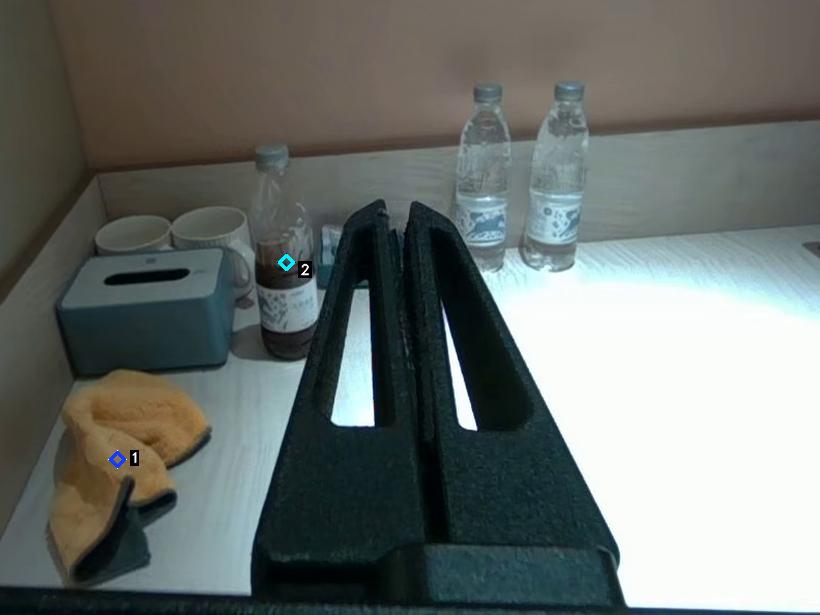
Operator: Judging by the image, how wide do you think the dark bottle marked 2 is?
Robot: 59mm, roughly.
